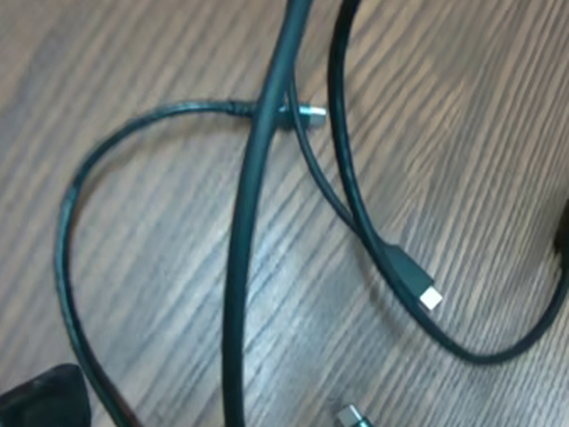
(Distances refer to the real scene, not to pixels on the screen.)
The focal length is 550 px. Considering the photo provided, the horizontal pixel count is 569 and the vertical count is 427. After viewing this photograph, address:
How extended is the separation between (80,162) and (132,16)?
7.7cm

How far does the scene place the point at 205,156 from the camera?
24.8 cm

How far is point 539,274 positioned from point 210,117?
160 millimetres

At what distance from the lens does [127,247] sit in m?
0.239

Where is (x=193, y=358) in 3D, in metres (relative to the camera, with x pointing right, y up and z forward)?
(-0.035, -0.057, 0.224)

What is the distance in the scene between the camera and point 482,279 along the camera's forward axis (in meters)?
0.223

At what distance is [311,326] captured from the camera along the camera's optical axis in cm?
22.3

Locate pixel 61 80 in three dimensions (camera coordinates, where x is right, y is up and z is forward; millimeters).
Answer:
(-101, 61, 265)

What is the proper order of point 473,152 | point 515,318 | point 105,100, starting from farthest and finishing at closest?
point 105,100 → point 473,152 → point 515,318

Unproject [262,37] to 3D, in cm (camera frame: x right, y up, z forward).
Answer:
(-1.0, 8.4, 26.3)

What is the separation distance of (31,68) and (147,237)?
0.101 m

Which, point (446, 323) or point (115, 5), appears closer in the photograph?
point (446, 323)

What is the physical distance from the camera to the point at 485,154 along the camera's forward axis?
0.238 metres

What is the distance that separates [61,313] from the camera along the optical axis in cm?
23.3

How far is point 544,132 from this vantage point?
239 mm

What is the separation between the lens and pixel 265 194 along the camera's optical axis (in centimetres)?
24.1

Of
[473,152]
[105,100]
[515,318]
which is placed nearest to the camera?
[515,318]

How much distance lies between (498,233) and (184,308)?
5.33 inches

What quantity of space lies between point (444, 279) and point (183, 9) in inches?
6.99

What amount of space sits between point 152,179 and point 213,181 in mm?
26

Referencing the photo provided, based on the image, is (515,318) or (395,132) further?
(395,132)

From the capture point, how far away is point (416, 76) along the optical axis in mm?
252

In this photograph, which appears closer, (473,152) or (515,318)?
(515,318)
